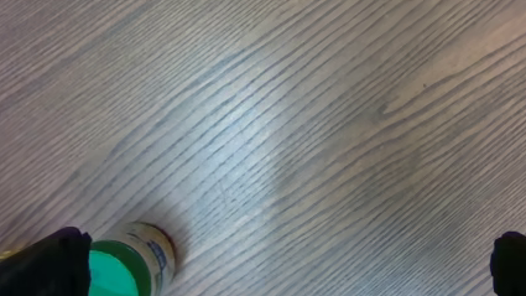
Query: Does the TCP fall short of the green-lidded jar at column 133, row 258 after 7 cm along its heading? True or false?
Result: True
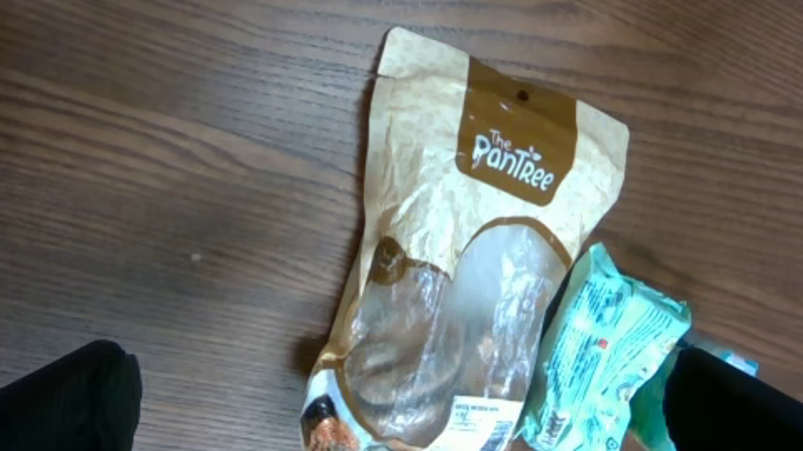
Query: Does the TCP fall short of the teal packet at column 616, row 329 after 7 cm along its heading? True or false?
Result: True
